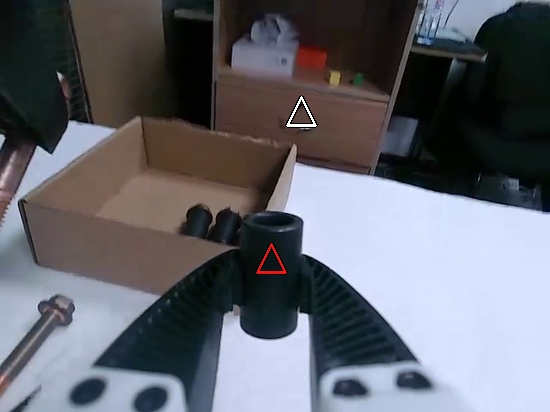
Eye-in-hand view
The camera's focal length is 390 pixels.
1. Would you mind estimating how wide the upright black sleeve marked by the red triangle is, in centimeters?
1.9 centimeters
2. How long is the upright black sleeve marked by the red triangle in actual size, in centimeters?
4.2 centimeters
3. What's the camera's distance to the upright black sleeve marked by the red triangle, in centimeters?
12.0 centimeters
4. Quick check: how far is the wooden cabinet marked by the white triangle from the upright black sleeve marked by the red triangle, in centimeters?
106.8 centimeters
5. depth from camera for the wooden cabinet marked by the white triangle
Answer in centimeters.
114.4 centimeters
